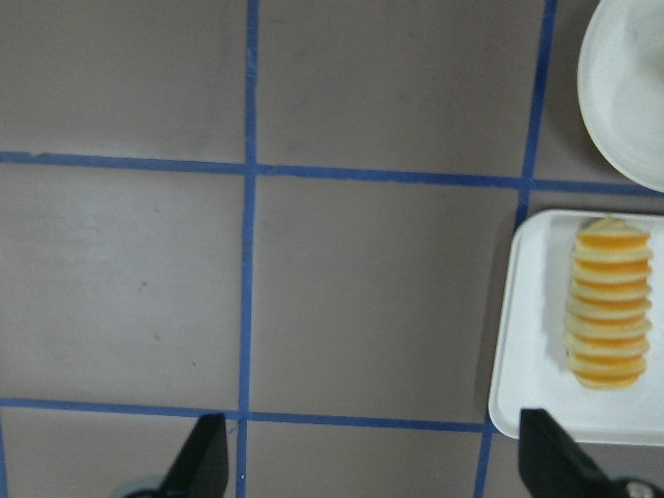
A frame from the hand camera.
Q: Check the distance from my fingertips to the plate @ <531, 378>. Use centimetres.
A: 34.6
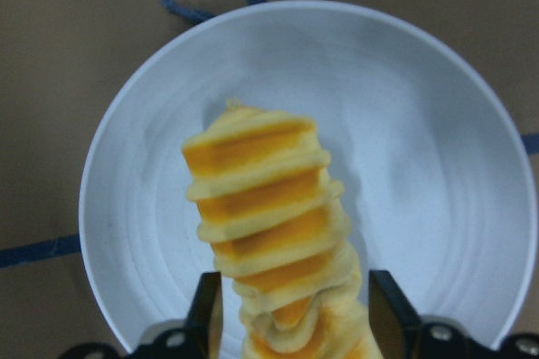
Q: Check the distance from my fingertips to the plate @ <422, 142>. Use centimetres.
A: 10.0
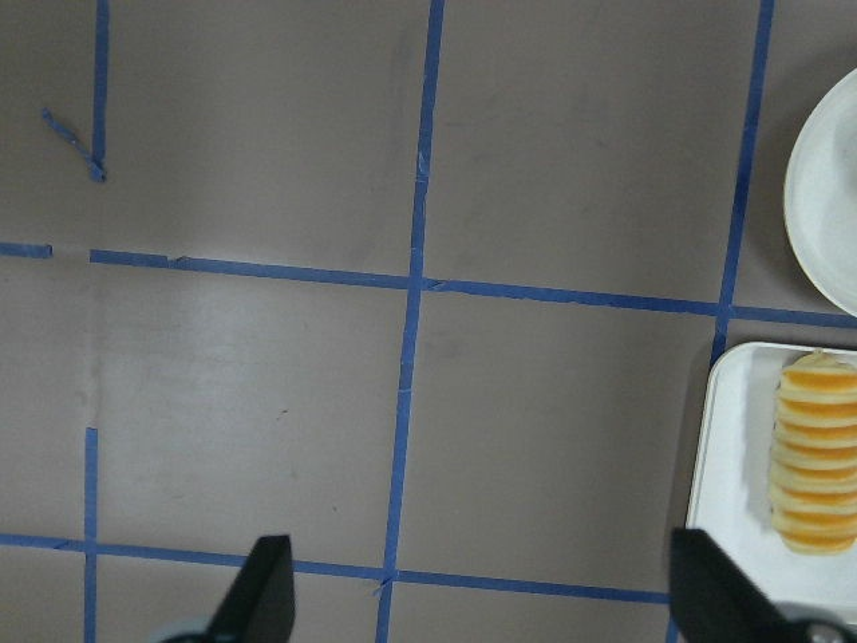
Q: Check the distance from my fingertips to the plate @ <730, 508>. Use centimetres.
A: 41.2
